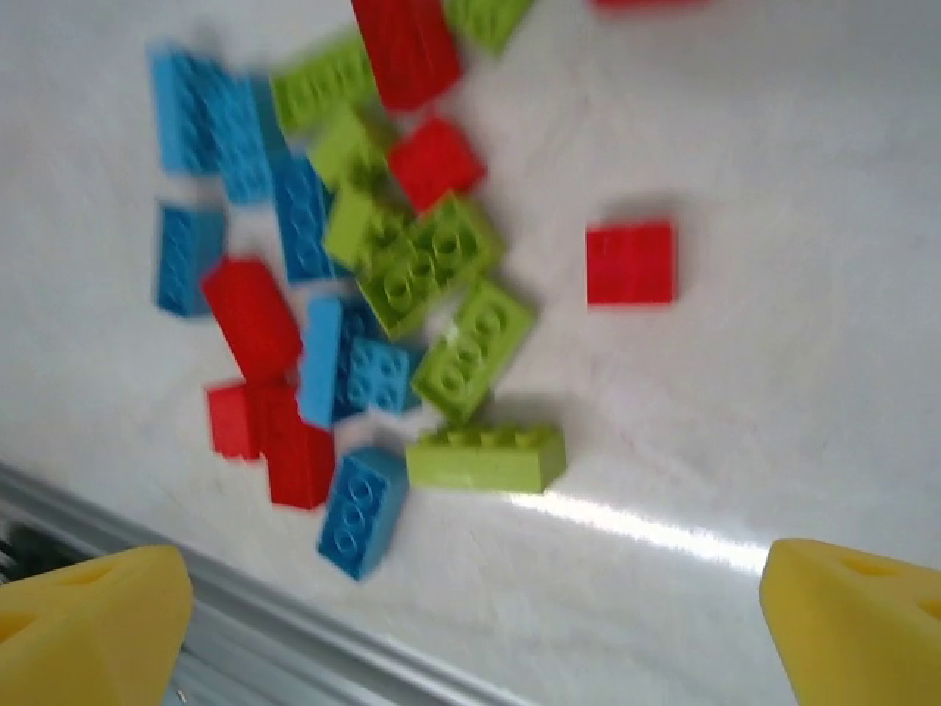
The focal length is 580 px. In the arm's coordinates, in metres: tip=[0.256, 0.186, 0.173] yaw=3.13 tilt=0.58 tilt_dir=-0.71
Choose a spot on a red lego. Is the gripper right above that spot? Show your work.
Red lego: at (433, 162)
Going straight down, the gripper lands at: (647, 402)
Gap right in the image ≈ -0.086 m
Gap up in the image ≈ 0.101 m
Image right, in the arm's axes = (cos(yaw), sin(yaw)) = (cos(3.13), sin(3.13)) = (-1.000, 0.012)
Image up, in the arm's axes = (-sin(yaw), cos(yaw)) = (-0.012, -1.000)
Move = gap right × image right + gap up × image up = -0.086 × (-1.000, 0.012) + 0.101 × (-0.012, -1.000) = (0.085, -0.102) m
Target = tip + move = (0.256, 0.186) + (0.085, -0.102) = (0.341, 0.084) m
Distance to move = √(0.085² + (-0.102)²) = 0.133 m
Lined up (within 0.02 m)? 0.133 ≥ 0.02, so no
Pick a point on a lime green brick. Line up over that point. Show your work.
Lime green brick: at (505, 459)
Going straight down, the gripper lands at: (647, 402)
Gap right in the image ≈ -0.051 m
Gap up in the image ≈ -0.023 m
Image right, in the arm's axes = (cos(yaw), sin(yaw)) = (cos(3.13), sin(3.13)) = (-1.000, 0.012)
Image up, in the arm's axes = (-sin(yaw), cos(yaw)) = (-0.012, -1.000)
Move = gap right × image right + gap up × image up = -0.051 × (-1.000, 0.012) + (-0.023) × (-0.012, -1.000) = (0.051, 0.022) m
Target = tip + move = (0.256, 0.186) + (0.051, 0.022) = (0.307, 0.208) m
Distance to move = √(0.051² + 0.022²) = 0.056 m
Already lined up (within 0.02 m)? 0.056 ≥ 0.02, so no
